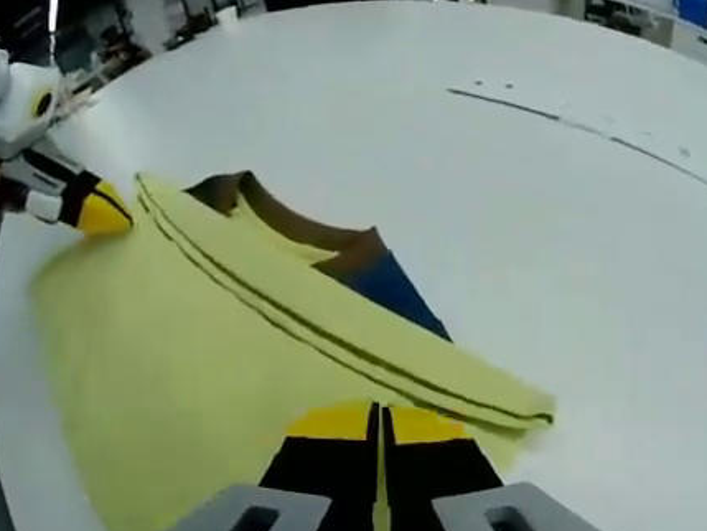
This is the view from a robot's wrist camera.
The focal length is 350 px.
### distance from the surface at (348, 23) to the surface at (259, 371) (cm)? Write numbers in words.
seventy-six centimetres

### From the camera, how far is the surface at (348, 23) (cm)? Write numbers in words.
sixty-four centimetres

### Ranking the surface at (259, 371) and the surface at (490, 431) by distance from the camera, which comes out farther?
the surface at (259, 371)

### More than 30 centimetres between the camera and the surface at (175, 386)?
no

### What depth would a depth sensor at the camera report for the surface at (351, 172) (cm)? Write numbers in words.
twenty-five centimetres

### What is the distance between the surface at (477, 299) and the surface at (490, 431), measured point to point (cm)? Write numbers in words.
seven centimetres

### The surface at (584, 226) is how far from the camera (cm)? Write numbers in words.
eighteen centimetres

